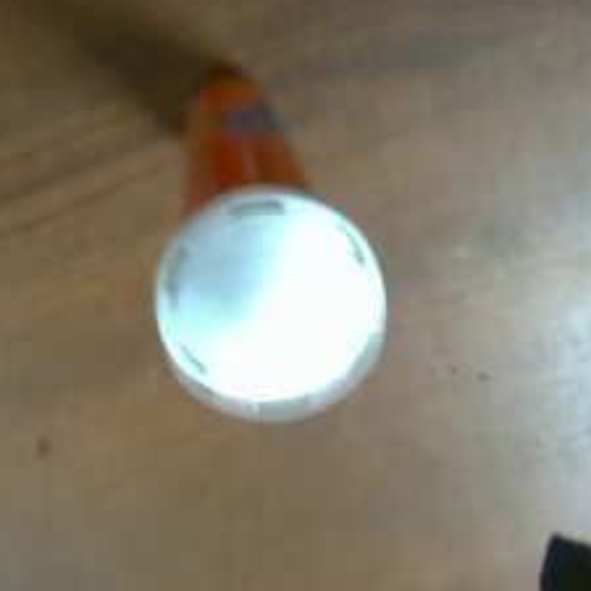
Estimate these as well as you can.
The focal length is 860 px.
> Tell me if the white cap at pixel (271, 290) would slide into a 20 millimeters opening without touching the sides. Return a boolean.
false
